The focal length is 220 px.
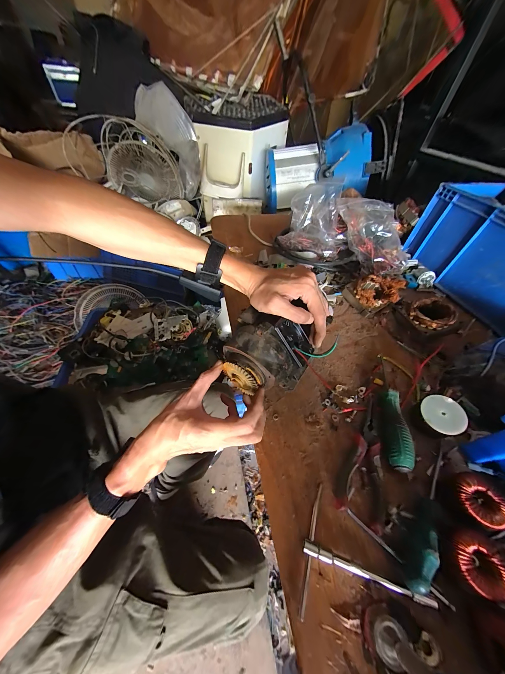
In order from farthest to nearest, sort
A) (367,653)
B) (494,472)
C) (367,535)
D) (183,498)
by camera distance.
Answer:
1. (183,498)
2. (494,472)
3. (367,535)
4. (367,653)

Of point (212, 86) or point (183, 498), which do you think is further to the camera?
point (212, 86)

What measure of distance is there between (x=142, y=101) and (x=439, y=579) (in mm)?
1828

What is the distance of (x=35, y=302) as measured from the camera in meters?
1.339

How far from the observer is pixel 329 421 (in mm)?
322

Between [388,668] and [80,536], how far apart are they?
1.021 ft

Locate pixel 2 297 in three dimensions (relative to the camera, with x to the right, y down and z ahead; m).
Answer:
(-1.572, -0.248, 1.360)

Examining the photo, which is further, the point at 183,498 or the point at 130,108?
the point at 130,108

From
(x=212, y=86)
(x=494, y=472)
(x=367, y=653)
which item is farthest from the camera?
(x=212, y=86)

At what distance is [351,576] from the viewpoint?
222 millimetres

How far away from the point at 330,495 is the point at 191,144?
147.8 cm

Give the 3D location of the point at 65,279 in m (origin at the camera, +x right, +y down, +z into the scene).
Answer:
(-1.280, -0.397, 1.481)

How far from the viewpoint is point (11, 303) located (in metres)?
1.314

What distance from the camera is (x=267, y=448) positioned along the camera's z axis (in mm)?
297

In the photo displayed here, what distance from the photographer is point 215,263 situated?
0.296m

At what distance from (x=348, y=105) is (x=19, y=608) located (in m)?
1.879

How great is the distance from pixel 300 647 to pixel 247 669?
2.454 feet

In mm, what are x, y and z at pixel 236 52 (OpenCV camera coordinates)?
(-76, -1364, 1037)

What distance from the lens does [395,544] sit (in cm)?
23.4

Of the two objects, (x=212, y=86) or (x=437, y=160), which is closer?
(x=437, y=160)

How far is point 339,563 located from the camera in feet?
0.729

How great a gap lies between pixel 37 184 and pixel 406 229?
772 millimetres

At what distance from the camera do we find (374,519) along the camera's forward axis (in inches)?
9.61
